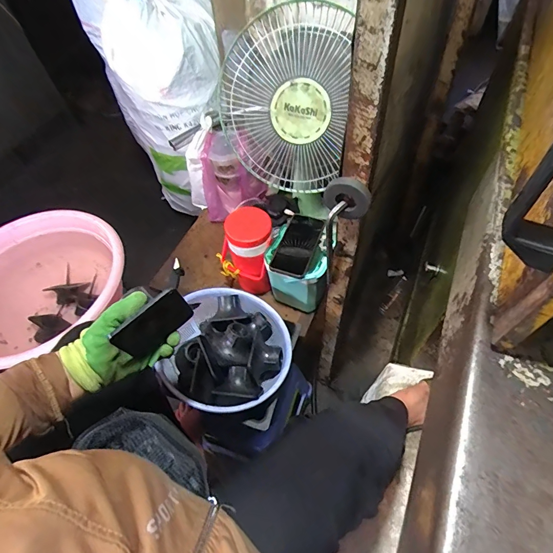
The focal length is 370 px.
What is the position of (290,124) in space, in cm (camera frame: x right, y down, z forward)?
(2.6, -28.7, 69.8)

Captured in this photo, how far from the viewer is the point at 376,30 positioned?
369 millimetres

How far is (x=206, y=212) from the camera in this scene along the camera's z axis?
1127 millimetres

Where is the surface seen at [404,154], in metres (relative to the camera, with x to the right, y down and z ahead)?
(0.385, -0.365, 1.112)

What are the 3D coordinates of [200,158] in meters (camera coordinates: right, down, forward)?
(-0.194, -0.301, 0.949)

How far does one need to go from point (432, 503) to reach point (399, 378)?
0.54 m

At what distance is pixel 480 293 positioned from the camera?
45.6cm

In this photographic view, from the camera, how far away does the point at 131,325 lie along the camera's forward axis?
1.376 feet

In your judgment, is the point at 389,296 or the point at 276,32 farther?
the point at 389,296

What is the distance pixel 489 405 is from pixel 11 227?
1.18 meters

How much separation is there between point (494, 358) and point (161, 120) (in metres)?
1.14

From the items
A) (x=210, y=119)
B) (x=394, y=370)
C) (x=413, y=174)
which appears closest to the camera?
(x=394, y=370)

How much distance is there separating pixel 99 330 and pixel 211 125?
740mm

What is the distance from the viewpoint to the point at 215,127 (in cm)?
100.5

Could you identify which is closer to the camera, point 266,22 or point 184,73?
point 266,22

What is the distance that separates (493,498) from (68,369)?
0.46m

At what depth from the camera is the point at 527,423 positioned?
0.37 m

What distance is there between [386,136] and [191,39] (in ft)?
2.24

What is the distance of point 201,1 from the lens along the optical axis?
1.16 m

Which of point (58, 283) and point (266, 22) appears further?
point (58, 283)

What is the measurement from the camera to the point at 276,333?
2.604 feet

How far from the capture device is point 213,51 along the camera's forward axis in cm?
111.1

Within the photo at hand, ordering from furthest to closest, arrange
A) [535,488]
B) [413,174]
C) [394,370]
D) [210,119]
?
1. [413,174]
2. [210,119]
3. [394,370]
4. [535,488]
